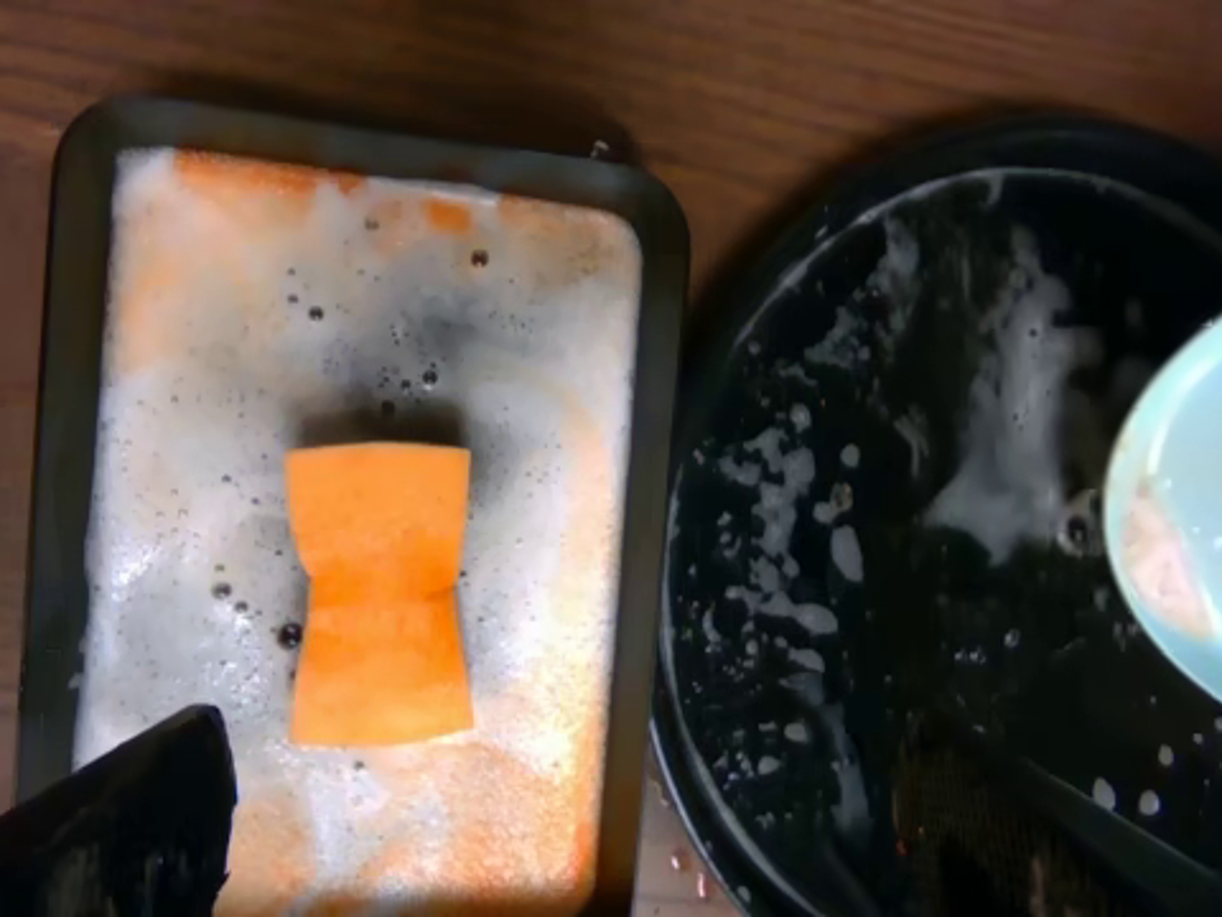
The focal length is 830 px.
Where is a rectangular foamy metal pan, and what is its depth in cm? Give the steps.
Pixel: (332, 284)
Endpoints: (33, 492), (657, 546)
Apparent span = sqrt((657 - 33)**2 + (546 - 492)**2) = 626 px
Physical span ~ 19.4 cm
Depth = focal length * physical span / apparent span = 830 * 19.4 / 626 = 25.7 cm
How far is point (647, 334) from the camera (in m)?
0.287
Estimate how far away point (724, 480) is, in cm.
29.3
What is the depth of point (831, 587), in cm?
30.4
